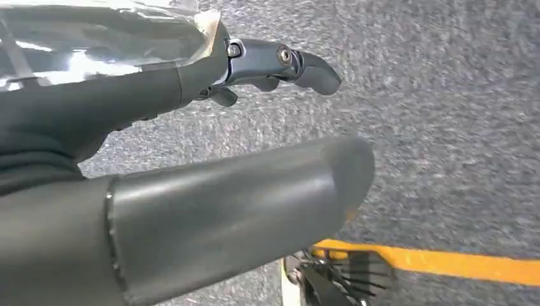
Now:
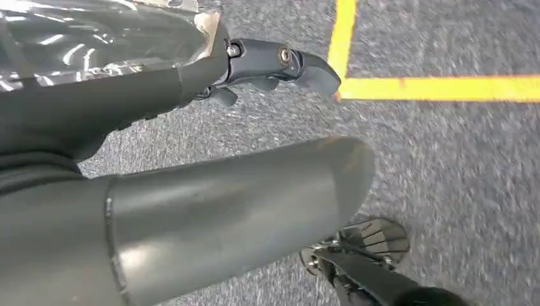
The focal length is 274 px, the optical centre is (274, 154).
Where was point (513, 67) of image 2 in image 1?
out of view
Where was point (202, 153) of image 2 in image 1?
[208, 139]
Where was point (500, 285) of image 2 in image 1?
out of view
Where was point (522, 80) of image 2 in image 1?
out of view
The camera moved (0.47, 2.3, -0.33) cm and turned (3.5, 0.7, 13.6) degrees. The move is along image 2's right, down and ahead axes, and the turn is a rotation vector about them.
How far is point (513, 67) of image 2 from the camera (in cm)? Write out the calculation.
Same point in image 1: out of view, so can't triangulate
Depth ≈ 22.7 cm
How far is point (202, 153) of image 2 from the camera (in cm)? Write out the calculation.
Same point in image 1: (208, 139)
Lens distortion: small
With the camera's turn undone = (208, 139) rotated by (-3.5, -0.7, -13.6) degrees = (205, 172)
Disparity in y = 172 - 153 = 19 px
Pixels from centre = 172 - 154 = 18 px
Depth = (focal length * move down - pixels from centre * move ahead) / disparity = (274 * 2.3 - 18 * (-0.33)) / 19 = (630.2 - (-5.94)) / 19 = 636.14 / 19 = 33.5 cm
